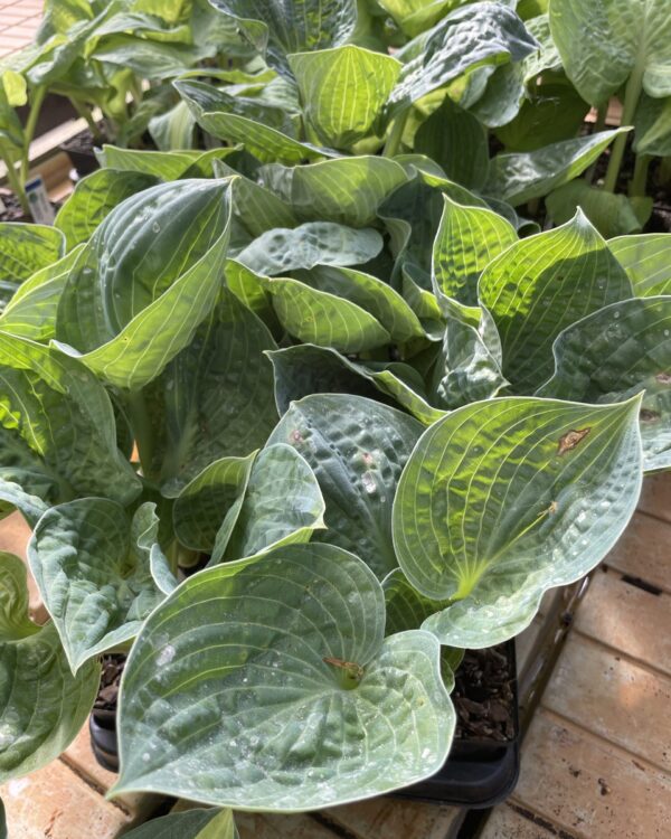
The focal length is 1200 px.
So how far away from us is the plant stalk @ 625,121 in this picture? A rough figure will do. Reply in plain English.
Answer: In camera coordinates, the plant stalk @ 625,121 has a depth of 27 inches.
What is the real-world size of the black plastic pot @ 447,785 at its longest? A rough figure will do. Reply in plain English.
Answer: Along its longest axis, the black plastic pot @ 447,785 measures 7 inches.
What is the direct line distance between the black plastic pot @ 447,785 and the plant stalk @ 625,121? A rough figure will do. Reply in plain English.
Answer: Taking depth into account, the black plastic pot @ 447,785 and the plant stalk @ 625,121 are 16 inches apart.
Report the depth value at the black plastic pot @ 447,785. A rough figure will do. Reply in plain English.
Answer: From where the picture was taken, the black plastic pot @ 447,785 is about 20 inches away.
